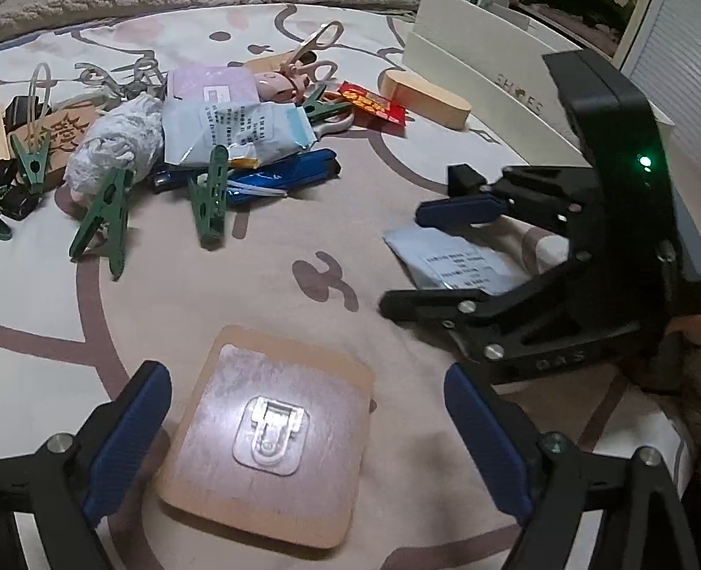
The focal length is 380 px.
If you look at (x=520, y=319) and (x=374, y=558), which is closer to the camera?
(x=374, y=558)

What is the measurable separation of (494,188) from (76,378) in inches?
9.42

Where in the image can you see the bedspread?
(2, 448)

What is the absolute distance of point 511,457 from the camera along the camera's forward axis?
75 mm

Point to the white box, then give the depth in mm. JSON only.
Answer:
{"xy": [479, 52], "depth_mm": 336}

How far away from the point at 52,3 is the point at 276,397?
2.120ft

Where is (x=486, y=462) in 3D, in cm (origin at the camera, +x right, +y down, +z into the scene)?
(3.7, 4.7, 8.7)

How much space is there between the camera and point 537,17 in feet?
3.531

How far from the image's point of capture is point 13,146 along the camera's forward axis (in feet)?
0.490

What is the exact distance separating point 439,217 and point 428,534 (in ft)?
0.559

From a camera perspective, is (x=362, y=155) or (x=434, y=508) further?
(x=362, y=155)

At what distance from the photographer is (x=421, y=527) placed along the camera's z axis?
0.114 metres

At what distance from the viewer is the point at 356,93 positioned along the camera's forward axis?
11.19 inches

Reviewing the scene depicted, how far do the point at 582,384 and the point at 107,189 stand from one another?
0.263m

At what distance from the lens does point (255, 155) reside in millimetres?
205

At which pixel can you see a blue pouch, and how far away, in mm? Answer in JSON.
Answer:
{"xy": [290, 174], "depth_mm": 213}

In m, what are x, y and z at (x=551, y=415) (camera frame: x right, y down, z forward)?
(0.099, 0.064, 0.156)

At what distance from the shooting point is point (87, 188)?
149 millimetres

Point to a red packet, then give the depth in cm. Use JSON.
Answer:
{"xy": [372, 105], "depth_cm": 28.2}

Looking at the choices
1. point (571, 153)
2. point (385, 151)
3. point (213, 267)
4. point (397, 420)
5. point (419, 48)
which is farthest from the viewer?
point (419, 48)

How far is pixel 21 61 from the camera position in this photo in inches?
8.96

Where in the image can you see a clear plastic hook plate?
(270, 433)
